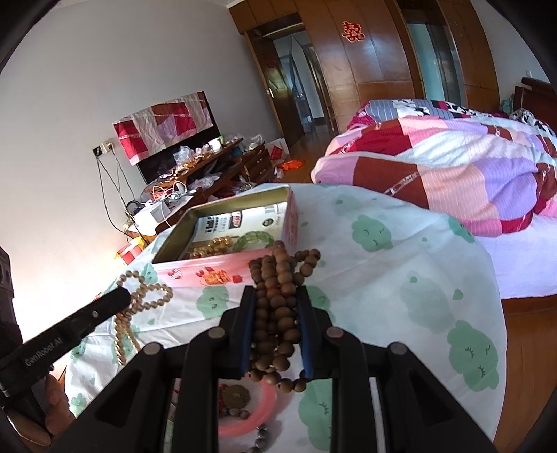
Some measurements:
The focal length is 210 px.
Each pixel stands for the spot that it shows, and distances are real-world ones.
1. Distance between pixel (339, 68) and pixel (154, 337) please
Approx. 10.5 feet.
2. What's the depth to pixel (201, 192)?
Approx. 4.5 feet.
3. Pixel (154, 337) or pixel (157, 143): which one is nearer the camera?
Pixel (154, 337).
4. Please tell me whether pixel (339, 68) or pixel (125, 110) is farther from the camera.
Pixel (339, 68).
